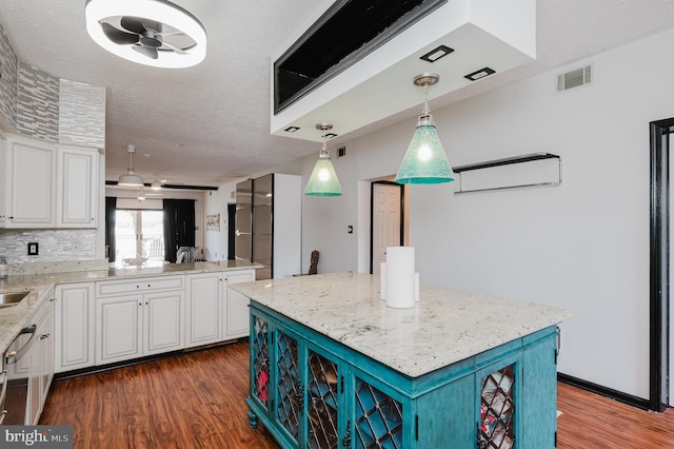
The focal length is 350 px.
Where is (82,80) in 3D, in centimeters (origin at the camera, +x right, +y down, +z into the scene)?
(-217, -123, 295)

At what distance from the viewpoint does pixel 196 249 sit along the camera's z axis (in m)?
10.7

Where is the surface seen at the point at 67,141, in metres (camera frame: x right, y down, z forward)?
(-2.30, -0.71, 2.96)

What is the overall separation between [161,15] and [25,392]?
194cm

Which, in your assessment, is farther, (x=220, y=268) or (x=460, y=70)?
(x=220, y=268)

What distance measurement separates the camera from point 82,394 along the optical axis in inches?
104

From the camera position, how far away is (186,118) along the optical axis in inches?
155

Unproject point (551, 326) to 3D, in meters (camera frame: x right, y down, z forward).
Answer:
(1.00, 0.47, 1.61)

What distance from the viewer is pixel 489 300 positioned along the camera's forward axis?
187 centimetres

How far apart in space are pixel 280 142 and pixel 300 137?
264cm

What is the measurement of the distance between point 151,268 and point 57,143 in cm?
143

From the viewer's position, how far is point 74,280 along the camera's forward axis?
2.79 m

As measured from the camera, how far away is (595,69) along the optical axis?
2.62 m

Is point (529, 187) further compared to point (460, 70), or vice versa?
point (529, 187)

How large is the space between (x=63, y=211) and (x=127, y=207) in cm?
869

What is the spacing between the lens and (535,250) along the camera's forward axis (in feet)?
9.75

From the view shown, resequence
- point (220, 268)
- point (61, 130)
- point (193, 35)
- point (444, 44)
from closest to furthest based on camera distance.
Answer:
point (444, 44) < point (193, 35) < point (61, 130) < point (220, 268)

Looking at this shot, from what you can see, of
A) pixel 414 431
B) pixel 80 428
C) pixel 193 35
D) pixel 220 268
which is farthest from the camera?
pixel 220 268

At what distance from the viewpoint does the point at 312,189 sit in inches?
97.0

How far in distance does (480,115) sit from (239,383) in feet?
10.8

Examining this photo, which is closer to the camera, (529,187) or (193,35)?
(193,35)

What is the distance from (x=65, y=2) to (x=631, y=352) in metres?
4.20

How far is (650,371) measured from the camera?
2.35m
